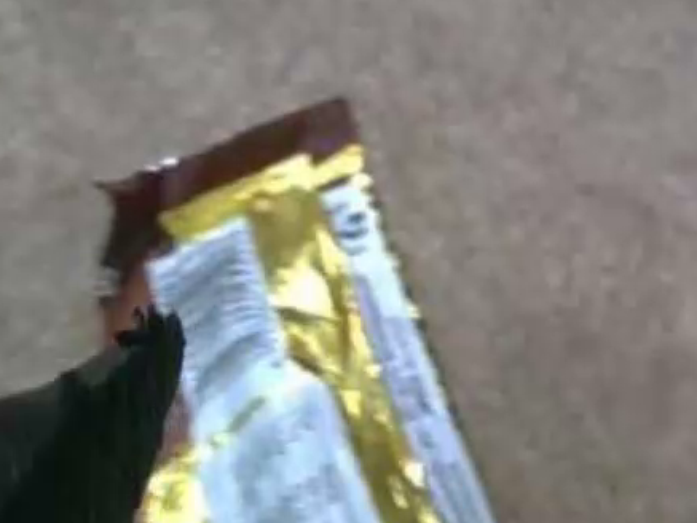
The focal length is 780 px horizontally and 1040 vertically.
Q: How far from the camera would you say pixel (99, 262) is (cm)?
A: 19.1 cm.
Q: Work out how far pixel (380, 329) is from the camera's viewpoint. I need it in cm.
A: 18.5 cm.
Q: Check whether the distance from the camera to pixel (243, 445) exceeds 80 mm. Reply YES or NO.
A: YES.
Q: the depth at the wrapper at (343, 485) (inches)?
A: 6.4 in.
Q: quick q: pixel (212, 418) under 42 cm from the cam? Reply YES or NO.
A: YES.
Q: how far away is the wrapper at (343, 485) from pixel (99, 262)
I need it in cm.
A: 7.3 cm.
